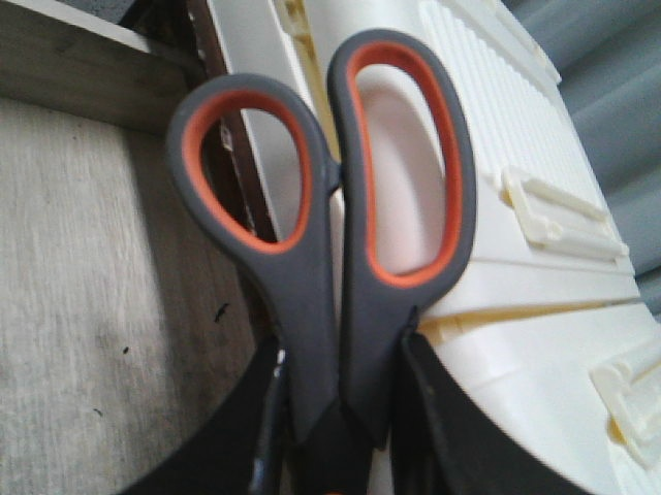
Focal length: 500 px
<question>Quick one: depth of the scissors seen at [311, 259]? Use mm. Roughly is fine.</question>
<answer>about 108 millimeters</answer>
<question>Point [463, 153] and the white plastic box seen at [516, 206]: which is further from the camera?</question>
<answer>the white plastic box seen at [516, 206]</answer>
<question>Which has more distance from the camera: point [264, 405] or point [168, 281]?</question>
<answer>point [168, 281]</answer>
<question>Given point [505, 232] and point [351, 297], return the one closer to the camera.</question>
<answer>point [351, 297]</answer>
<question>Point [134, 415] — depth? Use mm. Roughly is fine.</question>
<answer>about 186 millimeters</answer>
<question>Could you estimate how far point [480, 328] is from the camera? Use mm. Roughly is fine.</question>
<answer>about 131 millimeters</answer>
